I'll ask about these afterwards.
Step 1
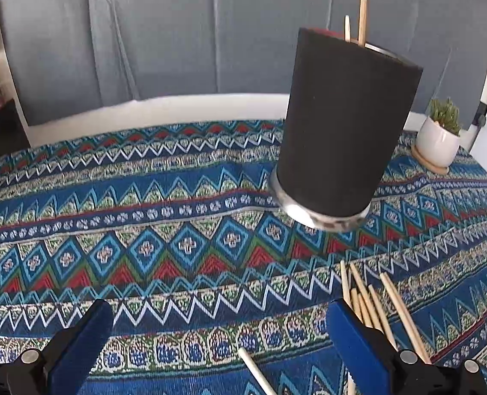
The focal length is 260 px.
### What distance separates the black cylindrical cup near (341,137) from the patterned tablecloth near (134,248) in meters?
Roughly 0.186 m.

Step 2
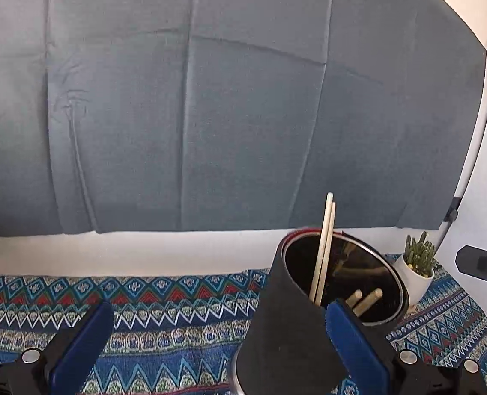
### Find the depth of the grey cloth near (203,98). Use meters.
Roughly 0.340 m.

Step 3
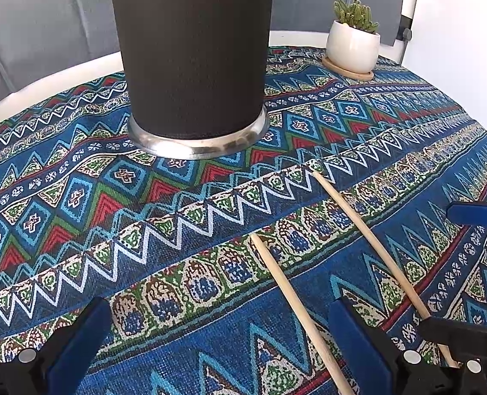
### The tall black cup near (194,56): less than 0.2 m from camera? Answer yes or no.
Yes.

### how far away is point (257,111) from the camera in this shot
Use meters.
Roughly 0.192 m.

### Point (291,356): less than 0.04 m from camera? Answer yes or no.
No.

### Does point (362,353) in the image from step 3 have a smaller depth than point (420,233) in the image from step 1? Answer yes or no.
Yes.

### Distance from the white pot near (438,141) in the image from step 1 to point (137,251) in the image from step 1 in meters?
Roughly 0.445 m.

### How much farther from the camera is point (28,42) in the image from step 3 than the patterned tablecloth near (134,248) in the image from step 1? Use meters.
0.043 m.

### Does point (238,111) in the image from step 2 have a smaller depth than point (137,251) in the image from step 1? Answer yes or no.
No.

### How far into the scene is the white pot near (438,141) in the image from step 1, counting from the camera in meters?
Roughly 0.333 m.

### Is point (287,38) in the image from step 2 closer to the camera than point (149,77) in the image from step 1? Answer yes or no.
Yes.

